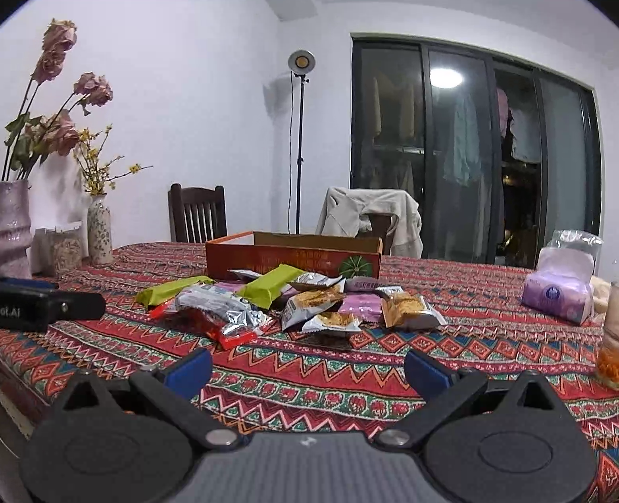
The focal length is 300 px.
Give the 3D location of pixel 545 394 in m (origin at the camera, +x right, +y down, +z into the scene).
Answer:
(0.070, 0.039, 0.058)

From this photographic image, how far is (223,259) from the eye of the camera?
1.716 ft

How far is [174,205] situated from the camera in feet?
3.517

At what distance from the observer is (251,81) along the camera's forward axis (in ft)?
5.395

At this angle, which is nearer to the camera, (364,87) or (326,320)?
(326,320)

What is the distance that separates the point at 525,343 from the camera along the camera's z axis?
0.915 ft

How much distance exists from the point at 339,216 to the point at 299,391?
4.226ft

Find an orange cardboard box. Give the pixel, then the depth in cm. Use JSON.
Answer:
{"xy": [292, 258], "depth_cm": 49.2}

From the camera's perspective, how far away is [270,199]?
2121mm

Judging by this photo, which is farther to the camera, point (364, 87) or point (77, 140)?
point (364, 87)

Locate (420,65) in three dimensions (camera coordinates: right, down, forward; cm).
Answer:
(86.6, -150.4, 189.2)

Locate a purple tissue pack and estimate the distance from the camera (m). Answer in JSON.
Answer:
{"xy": [556, 292], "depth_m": 0.355}

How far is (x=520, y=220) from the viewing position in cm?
254.2

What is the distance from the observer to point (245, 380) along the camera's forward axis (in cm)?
22.4

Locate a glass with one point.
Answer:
(614, 335)

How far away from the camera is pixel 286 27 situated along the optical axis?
1896mm

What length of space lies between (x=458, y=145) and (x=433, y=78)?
0.579 m

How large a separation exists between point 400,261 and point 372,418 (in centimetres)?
61.1

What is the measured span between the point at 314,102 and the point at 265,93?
1.198ft

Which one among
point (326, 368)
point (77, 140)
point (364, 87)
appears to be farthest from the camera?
point (364, 87)
